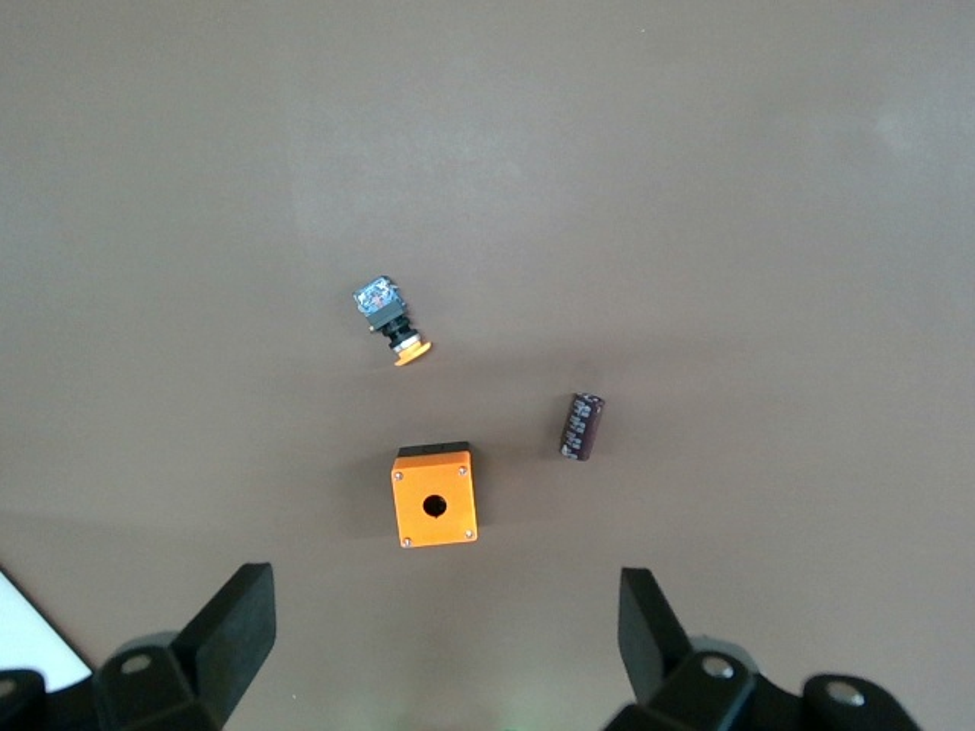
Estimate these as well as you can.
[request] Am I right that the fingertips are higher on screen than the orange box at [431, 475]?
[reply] no
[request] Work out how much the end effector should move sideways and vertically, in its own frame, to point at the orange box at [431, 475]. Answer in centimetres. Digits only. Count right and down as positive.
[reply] (-4.0, 8.1)
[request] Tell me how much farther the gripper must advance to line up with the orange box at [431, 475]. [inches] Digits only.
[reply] 14.4
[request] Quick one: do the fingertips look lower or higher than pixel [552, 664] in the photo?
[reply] higher
